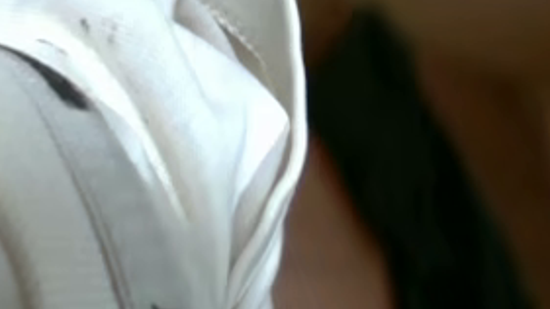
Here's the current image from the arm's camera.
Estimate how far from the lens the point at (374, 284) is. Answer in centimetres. About 49.9 centimetres.
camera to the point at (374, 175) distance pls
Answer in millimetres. About 497 millimetres.
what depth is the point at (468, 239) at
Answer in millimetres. About 518 millimetres.
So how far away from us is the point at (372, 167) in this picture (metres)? About 0.496 metres.
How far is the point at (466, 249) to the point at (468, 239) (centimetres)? About 0.8 centimetres.
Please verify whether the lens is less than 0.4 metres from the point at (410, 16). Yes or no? No.
